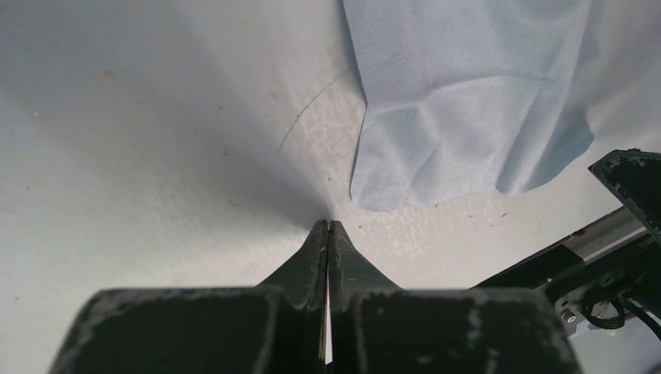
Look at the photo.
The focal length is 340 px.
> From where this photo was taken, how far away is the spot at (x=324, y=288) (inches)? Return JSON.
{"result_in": 3.0}
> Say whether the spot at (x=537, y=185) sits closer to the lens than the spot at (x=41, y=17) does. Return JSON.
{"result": false}
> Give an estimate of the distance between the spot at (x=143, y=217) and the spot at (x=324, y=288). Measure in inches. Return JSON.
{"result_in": 3.3}
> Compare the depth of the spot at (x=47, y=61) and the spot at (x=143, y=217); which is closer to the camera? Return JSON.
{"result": "spot at (x=47, y=61)"}
